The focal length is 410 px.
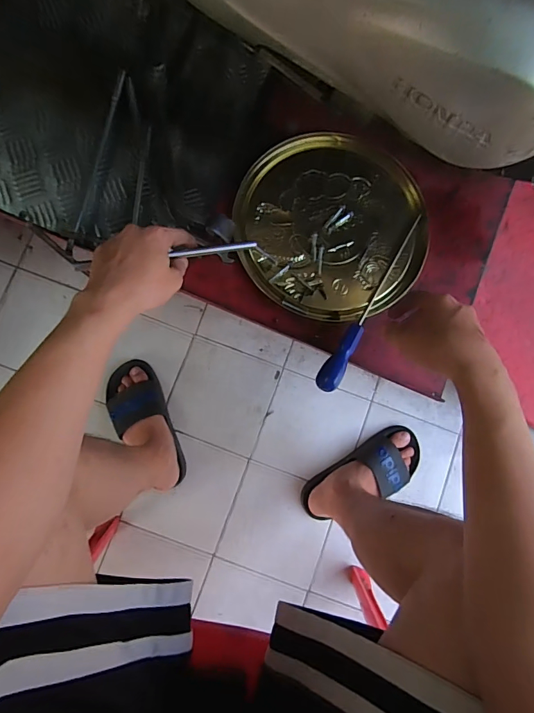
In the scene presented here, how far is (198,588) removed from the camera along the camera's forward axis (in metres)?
0.790

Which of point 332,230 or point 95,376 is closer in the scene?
point 95,376

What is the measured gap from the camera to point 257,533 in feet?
2.624

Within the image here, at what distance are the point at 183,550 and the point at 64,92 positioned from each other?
806mm

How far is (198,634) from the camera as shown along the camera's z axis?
0.435m

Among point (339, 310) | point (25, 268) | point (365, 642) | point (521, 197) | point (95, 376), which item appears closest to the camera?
point (95, 376)

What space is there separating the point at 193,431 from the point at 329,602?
42.8cm

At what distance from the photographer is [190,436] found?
830 mm

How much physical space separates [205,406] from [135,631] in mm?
490

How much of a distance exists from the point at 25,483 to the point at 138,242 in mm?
237

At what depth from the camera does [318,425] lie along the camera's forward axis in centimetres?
84.6

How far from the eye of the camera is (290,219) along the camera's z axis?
557 mm

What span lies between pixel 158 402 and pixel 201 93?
0.537 metres

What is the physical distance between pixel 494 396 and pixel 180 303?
68.6 cm

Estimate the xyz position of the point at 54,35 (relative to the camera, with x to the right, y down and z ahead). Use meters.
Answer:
(-0.313, -0.472, 0.599)

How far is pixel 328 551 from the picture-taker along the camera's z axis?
0.813m

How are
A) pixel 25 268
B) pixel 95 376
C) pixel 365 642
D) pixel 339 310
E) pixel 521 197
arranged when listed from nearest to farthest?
pixel 95 376 → pixel 365 642 → pixel 339 310 → pixel 521 197 → pixel 25 268

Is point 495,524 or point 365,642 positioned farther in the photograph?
point 365,642

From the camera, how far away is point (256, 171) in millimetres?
564

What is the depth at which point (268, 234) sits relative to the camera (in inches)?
21.72

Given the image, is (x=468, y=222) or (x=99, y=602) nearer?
(x=99, y=602)

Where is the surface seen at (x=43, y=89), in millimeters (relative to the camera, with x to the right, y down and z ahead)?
(-321, -383, 583)

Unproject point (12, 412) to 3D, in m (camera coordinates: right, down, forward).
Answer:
(-0.179, 0.039, 0.286)
